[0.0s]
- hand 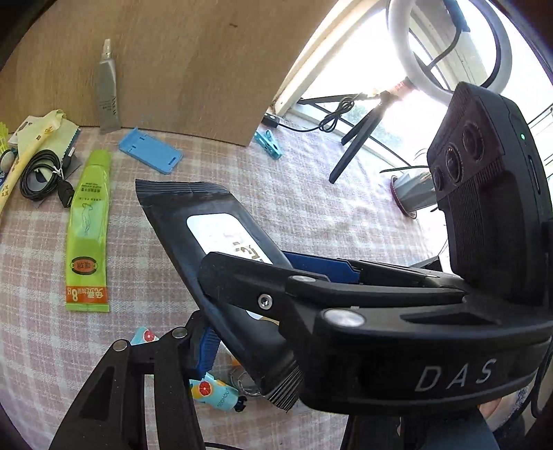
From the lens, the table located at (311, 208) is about 30 centimeters away.
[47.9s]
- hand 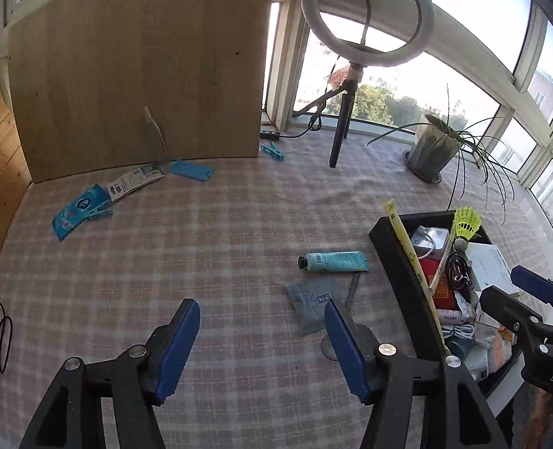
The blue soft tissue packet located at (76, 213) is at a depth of 31 centimeters.
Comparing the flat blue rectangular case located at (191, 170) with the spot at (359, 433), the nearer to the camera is the spot at (359, 433).
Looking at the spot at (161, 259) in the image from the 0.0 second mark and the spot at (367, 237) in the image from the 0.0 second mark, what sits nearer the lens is the spot at (161, 259) in the image from the 0.0 second mark.
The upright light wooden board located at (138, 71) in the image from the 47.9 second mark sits 30 centimeters from the camera.
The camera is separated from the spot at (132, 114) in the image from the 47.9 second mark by 34 centimeters.
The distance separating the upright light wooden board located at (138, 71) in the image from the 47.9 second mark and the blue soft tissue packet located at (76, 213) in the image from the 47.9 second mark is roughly 27 centimeters.
